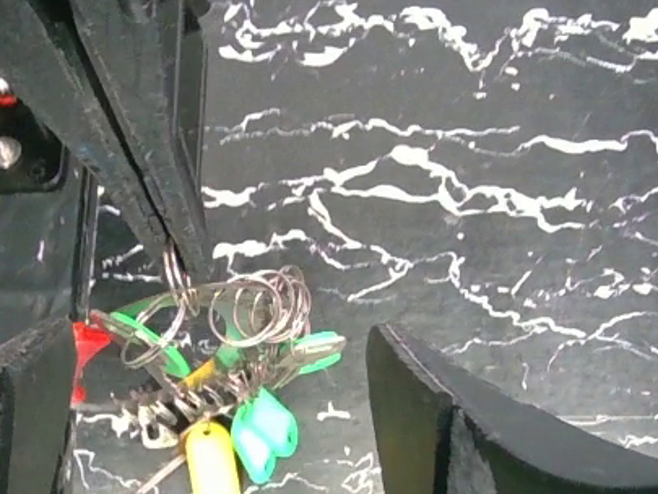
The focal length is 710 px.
Is the distance from the camera to the point at <483, 387> greater than the distance to the point at <306, 457>?
Answer:
Nope.
Let me know the depth of the point at <228, 265>.
Answer:
Relative to the camera, the point at <228, 265> sits at a depth of 390 mm.
please estimate depth for the point at <213, 93>
Answer:
Seen from the camera, the point at <213, 93> lies at a depth of 435 mm.
